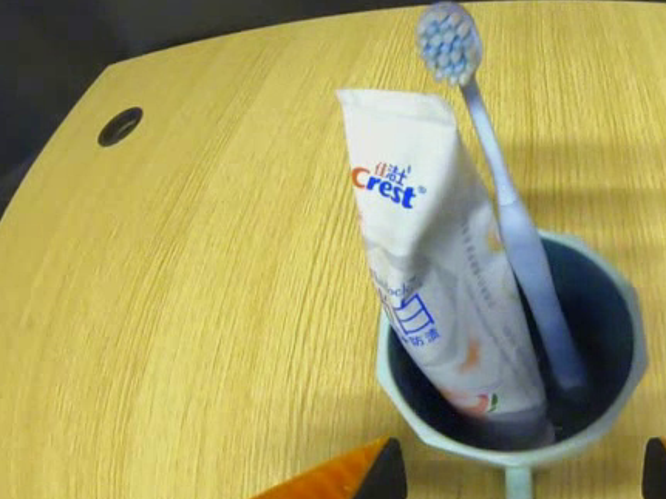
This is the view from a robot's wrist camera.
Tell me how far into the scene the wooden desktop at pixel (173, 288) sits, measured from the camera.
0.337 metres
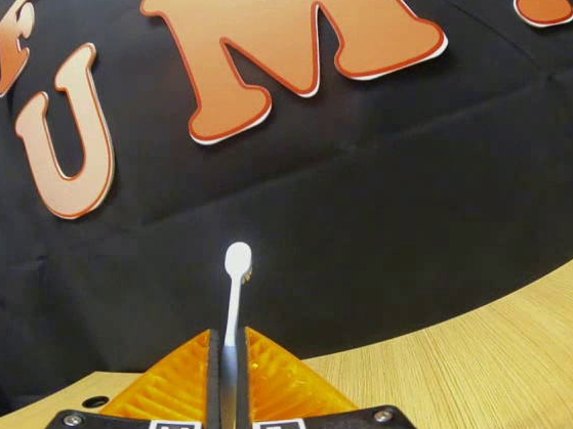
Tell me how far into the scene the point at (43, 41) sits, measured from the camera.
0.449 metres
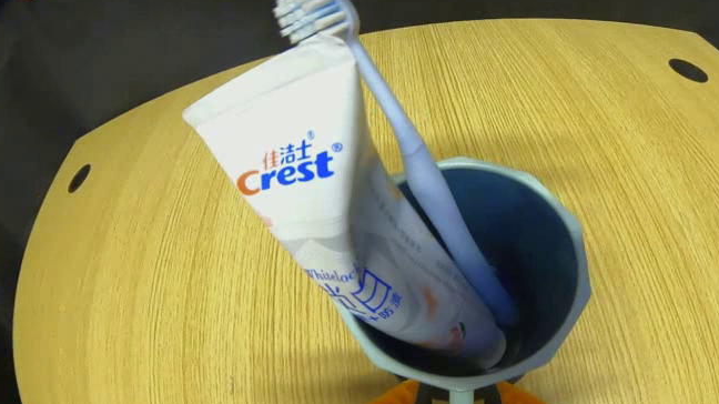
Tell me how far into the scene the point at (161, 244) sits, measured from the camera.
0.315 metres
